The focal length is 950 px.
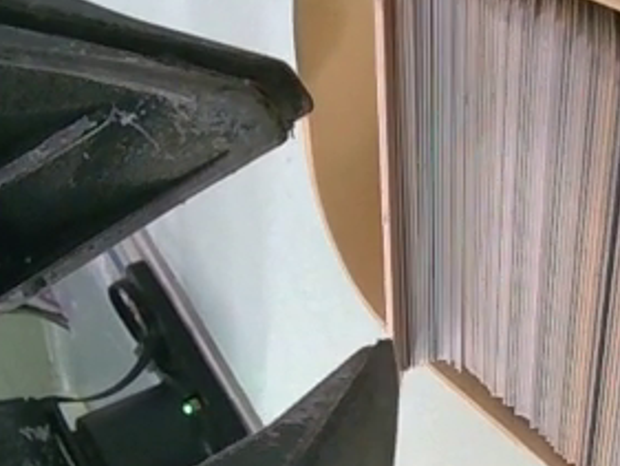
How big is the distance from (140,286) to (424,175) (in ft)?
1.343

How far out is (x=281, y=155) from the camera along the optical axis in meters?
0.371

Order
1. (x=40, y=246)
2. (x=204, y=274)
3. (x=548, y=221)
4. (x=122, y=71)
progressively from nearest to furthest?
(x=548, y=221), (x=122, y=71), (x=40, y=246), (x=204, y=274)

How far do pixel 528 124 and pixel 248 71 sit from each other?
0.072 metres

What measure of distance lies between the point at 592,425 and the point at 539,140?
52mm

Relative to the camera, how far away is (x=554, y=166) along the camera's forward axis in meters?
0.153

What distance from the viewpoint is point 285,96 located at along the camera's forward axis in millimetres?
208

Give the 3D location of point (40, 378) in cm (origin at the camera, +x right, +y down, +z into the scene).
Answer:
(-24.2, 13.7, 97.0)

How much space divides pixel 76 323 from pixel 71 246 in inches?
25.46

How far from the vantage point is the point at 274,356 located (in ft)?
1.500

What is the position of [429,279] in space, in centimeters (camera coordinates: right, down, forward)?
(2.4, 0.9, 19.0)

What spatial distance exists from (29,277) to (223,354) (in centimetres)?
30.5

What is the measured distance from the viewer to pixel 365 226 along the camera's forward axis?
234mm

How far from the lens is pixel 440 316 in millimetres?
192

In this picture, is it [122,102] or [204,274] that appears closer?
[122,102]

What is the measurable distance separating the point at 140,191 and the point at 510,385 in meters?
0.092

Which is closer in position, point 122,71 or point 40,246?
point 122,71

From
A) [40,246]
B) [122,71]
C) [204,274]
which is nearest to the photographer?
[122,71]

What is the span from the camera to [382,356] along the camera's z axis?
0.140 metres

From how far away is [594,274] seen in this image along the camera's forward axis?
0.498 ft

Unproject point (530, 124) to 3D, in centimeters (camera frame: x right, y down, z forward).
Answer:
(3.7, -1.8, 15.5)

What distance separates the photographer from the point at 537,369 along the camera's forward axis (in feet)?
0.563
